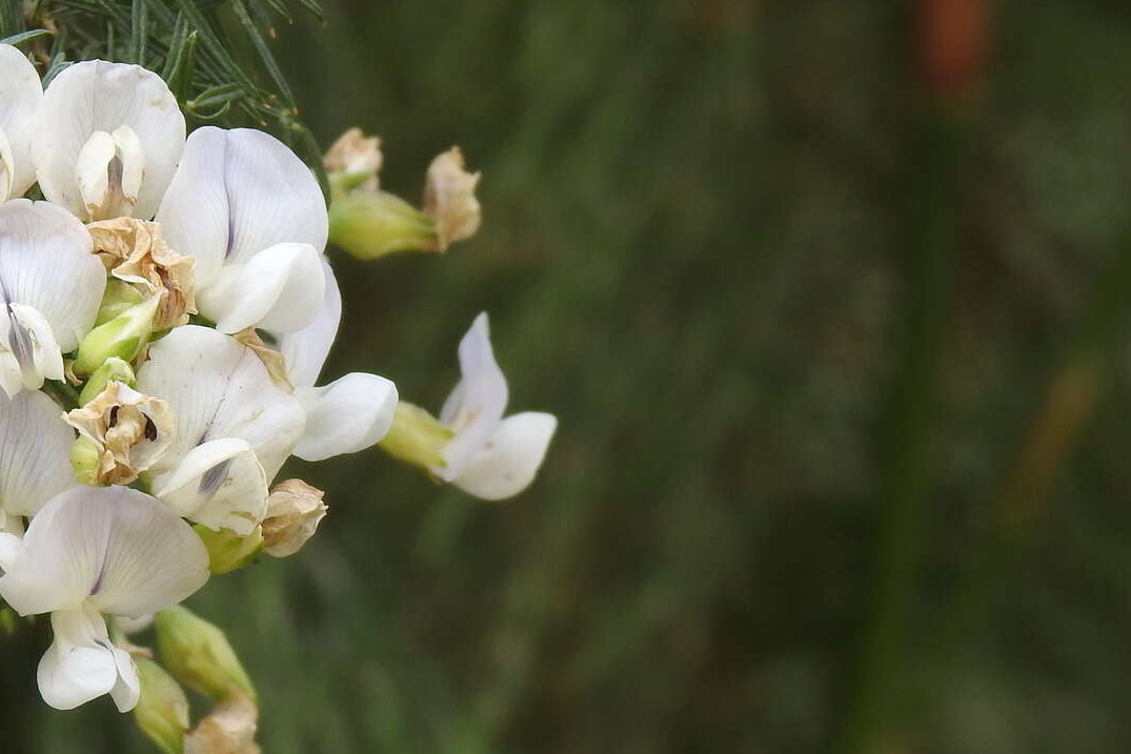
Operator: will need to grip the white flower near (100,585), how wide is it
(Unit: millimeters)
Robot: 15mm
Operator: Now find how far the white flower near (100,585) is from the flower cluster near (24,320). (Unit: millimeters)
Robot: 21mm
